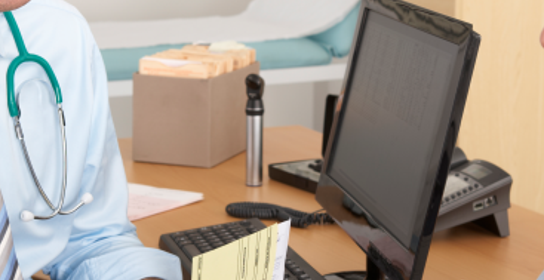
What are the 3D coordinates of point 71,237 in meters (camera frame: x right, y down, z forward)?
(-0.33, 0.16, 1.53)

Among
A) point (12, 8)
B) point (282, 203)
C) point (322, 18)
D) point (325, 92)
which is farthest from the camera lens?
point (325, 92)

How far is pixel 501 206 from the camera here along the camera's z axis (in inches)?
62.5

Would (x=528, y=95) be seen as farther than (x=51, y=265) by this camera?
Yes

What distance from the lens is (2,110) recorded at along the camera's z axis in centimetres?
140

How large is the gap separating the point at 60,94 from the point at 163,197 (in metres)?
0.51

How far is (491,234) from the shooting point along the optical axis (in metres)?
1.62

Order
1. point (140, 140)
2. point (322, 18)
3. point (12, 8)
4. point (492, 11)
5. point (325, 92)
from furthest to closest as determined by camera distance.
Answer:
point (325, 92) → point (322, 18) → point (492, 11) → point (140, 140) → point (12, 8)

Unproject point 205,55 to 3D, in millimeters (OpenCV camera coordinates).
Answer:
(-159, -203, 2176)

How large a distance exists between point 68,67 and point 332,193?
48 cm

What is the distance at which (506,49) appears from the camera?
112 inches

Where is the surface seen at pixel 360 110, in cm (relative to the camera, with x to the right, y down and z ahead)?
(14, -5, 142)

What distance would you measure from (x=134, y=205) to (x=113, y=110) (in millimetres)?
2720

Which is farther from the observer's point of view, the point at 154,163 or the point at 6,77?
the point at 154,163

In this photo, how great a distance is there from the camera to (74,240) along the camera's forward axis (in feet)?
5.01

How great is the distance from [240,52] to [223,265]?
112cm

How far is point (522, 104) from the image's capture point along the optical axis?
2917mm

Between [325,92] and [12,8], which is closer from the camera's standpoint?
[12,8]

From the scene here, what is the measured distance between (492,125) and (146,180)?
1320mm

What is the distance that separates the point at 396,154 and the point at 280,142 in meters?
1.06

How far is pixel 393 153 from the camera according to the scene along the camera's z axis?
4.17 feet

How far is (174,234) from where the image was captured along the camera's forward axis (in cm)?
164

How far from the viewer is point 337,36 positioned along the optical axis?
3.71 m
